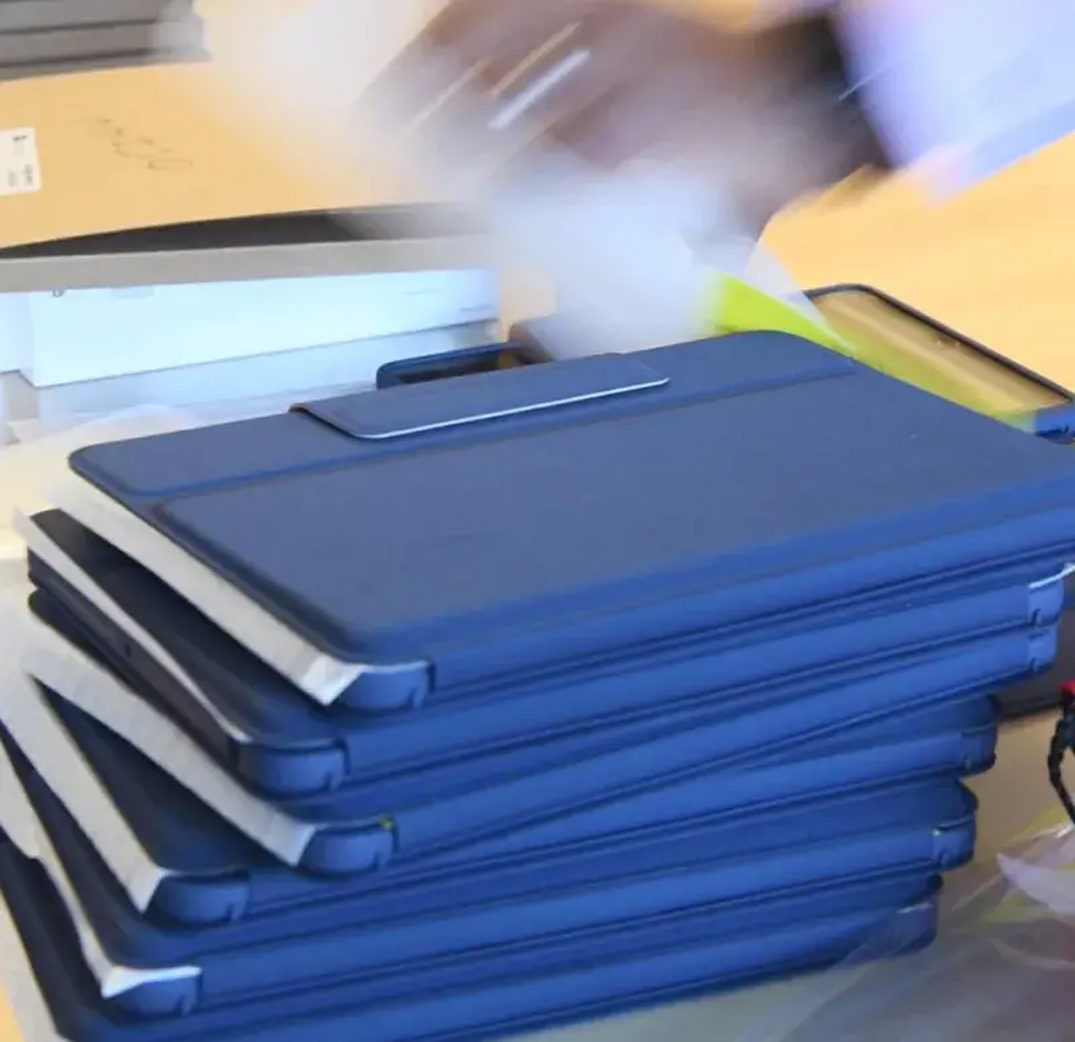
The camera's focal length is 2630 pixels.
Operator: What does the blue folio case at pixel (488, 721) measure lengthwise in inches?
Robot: 10.9 inches
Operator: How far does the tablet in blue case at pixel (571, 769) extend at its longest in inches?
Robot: 10.9 inches
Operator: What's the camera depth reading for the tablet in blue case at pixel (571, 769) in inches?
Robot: 29.1 inches
